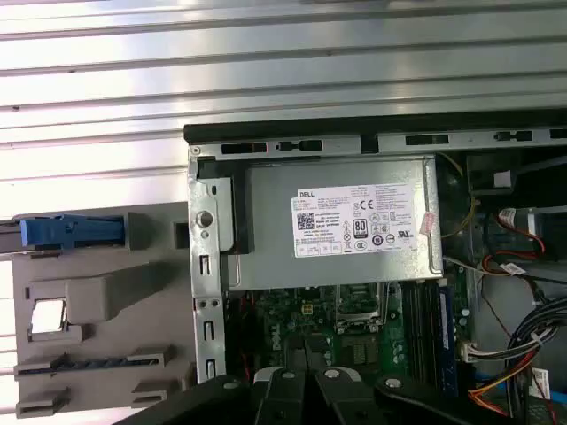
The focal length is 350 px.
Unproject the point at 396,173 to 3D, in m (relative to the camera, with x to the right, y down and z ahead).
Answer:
(0.072, -0.027, 0.221)

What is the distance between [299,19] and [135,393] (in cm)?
42.8

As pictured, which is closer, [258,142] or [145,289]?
[258,142]

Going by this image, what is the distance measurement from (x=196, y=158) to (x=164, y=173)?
0.606 feet

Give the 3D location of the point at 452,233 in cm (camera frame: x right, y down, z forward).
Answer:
(17.8, 1.7, 36.4)

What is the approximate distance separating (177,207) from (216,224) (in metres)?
0.183

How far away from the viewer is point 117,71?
1.257 ft

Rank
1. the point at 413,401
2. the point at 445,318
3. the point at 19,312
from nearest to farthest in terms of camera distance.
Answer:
the point at 413,401
the point at 445,318
the point at 19,312

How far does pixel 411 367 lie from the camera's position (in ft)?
1.165

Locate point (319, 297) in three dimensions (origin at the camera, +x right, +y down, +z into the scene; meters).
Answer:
(0.038, 0.082, 0.355)

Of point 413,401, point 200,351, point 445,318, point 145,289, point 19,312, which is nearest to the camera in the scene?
point 413,401

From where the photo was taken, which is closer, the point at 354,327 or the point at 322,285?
the point at 322,285

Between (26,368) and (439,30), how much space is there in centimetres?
56.0

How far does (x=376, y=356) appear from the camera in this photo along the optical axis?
0.356m

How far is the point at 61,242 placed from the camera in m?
0.235

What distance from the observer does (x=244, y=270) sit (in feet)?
0.712

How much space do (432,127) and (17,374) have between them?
42.1 cm

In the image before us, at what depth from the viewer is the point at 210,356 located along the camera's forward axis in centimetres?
20.1

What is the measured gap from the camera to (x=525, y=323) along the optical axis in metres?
0.316

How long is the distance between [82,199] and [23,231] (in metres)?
0.179

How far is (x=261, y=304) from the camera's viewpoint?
1.167 feet

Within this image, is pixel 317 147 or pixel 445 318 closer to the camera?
pixel 317 147

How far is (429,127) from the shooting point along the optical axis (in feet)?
0.695
